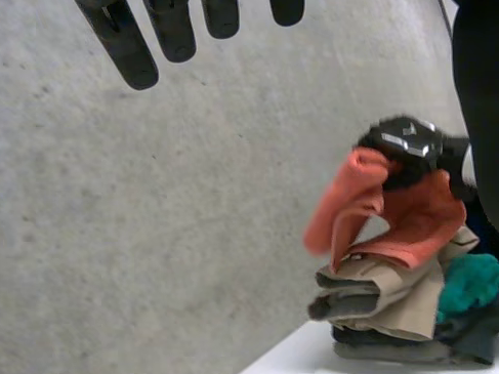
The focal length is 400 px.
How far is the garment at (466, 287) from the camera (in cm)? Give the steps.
Real size ≈ 7.4 cm
Endpoints: (455, 258), (474, 307)
Size in pixels = √((474 − 455)² + (307 − 258)²) = 53 px
Distance from the camera = focal length × real size ÷ size in pixels = 400 × 7.4 ÷ 53 = 55.8 cm
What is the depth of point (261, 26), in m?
1.102
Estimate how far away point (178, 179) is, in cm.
77.9
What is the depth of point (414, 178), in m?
0.539
